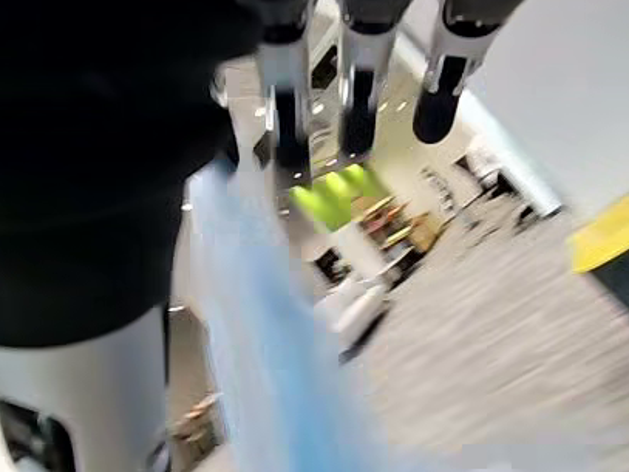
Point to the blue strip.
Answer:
(275, 375)

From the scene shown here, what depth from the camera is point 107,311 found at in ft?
0.240

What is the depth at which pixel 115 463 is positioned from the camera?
130 millimetres

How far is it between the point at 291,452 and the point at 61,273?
7.20 inches

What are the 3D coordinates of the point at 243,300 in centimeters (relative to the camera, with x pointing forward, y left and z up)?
(22.9, 3.4, -3.1)

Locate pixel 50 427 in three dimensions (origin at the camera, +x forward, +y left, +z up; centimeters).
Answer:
(11.8, 6.8, -4.9)

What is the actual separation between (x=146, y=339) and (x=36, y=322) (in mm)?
18

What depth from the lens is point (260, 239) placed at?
235 mm

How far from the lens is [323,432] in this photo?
0.227 meters

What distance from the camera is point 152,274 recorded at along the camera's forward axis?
0.071m

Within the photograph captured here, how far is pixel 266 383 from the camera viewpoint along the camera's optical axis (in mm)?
223

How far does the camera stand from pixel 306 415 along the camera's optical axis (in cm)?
22.5

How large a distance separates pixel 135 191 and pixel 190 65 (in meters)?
0.015

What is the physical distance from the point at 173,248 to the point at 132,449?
8.4cm

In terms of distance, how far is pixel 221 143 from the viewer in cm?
6.3
